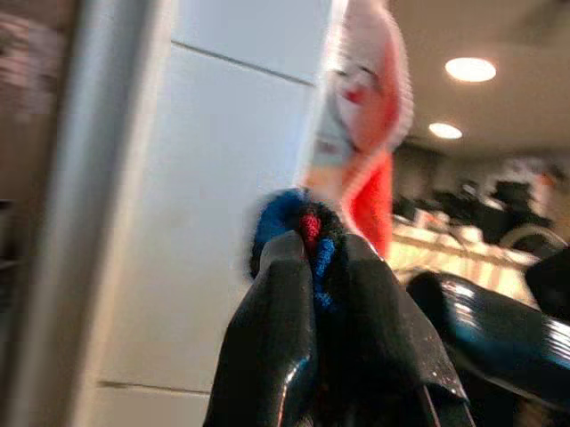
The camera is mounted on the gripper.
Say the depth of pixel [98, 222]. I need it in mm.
284

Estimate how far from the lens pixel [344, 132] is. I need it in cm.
41

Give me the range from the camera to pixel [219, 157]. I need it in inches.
12

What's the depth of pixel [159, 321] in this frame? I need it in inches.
12

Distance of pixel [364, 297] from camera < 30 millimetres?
Nope.

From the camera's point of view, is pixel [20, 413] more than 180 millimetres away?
Yep.

